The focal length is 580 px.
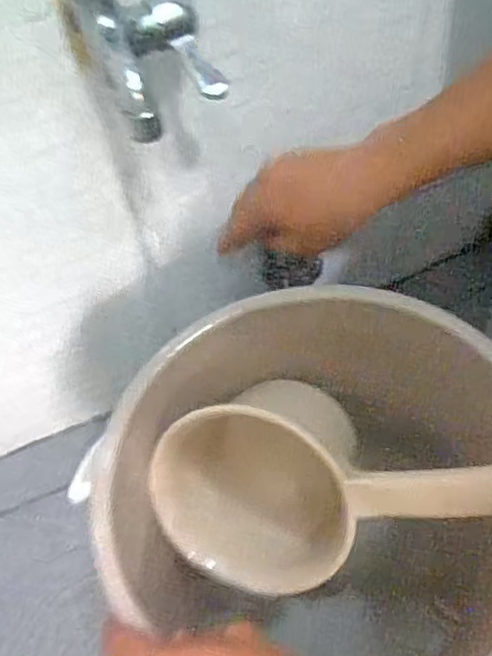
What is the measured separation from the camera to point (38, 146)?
48.2cm

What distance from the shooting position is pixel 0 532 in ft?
2.093

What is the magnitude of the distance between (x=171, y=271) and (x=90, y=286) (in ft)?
0.263

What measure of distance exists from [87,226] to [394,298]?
10.99 inches

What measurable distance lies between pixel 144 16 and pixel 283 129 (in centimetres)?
16.5

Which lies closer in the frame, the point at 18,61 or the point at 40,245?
the point at 18,61

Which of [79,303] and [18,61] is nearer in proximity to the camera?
[18,61]

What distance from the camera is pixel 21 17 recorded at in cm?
43.0

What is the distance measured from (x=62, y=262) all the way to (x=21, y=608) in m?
0.360

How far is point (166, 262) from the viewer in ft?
1.972

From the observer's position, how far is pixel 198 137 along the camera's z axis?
0.531 metres

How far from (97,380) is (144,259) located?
180 millimetres

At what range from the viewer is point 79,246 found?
1.818 feet

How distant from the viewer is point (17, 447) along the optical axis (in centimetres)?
70.7

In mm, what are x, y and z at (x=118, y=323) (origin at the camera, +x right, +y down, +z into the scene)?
(-135, -1, 640)

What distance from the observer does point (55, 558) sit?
2.032 ft

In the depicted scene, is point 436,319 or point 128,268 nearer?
point 436,319

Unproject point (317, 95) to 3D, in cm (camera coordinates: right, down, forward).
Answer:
(6.0, -18.6, 51.5)

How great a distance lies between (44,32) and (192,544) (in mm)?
374

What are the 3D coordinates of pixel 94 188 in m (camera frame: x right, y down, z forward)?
(-0.126, -0.112, 0.524)

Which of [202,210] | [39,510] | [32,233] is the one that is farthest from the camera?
[39,510]

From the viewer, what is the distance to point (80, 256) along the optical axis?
56.2cm

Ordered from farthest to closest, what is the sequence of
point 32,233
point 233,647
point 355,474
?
point 32,233
point 355,474
point 233,647
